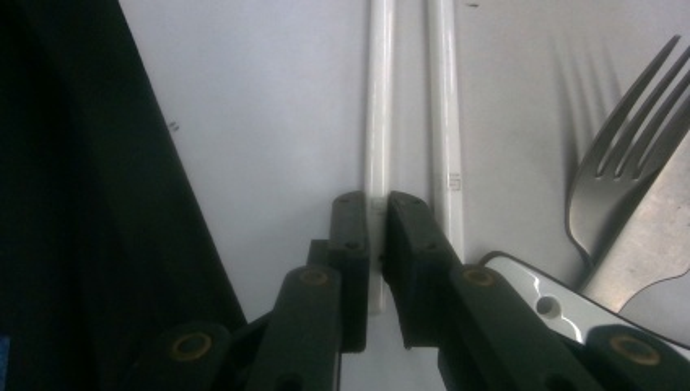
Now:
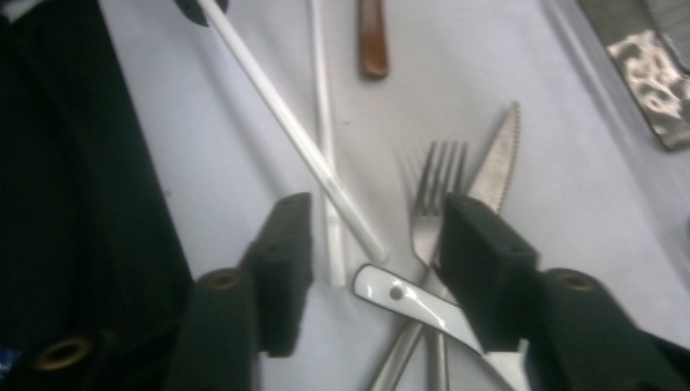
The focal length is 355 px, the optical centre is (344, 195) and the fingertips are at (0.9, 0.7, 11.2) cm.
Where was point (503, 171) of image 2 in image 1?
out of view
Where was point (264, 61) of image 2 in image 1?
out of view
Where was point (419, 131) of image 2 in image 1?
[601, 22]
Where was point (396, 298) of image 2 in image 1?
[546, 315]
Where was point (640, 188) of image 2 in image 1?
out of view
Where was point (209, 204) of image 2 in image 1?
[241, 146]
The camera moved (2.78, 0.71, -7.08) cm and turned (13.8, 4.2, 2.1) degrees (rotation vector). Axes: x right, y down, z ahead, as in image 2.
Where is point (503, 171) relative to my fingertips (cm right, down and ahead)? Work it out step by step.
Match in image 1: out of view, so can't triangulate
Estimated depth ≈ 18.4 cm
Right of the camera = (x - centre x) × depth / focal length = (503 - 344) × 18.4 / 355 = 8.2 cm
Down from the camera = (y - centre y) × depth / focal length = (171 - 195) × 18.4 / 355 = -1.2 cm
Offset = (right, down, depth) - fingertips = (8.2, -1.2, 18.4) - (0.9, 0.7, 11.2) = (7.3, -1.9, 7.2) cm
If I closed now, would that point be between the fingertips? no
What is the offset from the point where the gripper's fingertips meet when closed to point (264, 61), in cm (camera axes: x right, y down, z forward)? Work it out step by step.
Match in image 1: out of view, so can't triangulate
Estimated depth ≈ 19.0 cm
Right of the camera = (x - centre x) × depth / focal length = (264 - 344) × 19.0 / 355 = -4.3 cm
Down from the camera = (y - centre y) × depth / focal length = (61 - 195) × 19.0 / 355 = -7.2 cm
Offset = (right, down, depth) - fingertips = (-4.3, -7.2, 19.0) - (0.9, 0.7, 11.2) = (-5.2, -7.9, 7.8) cm
If I closed now, would that point be between the fingertips? no
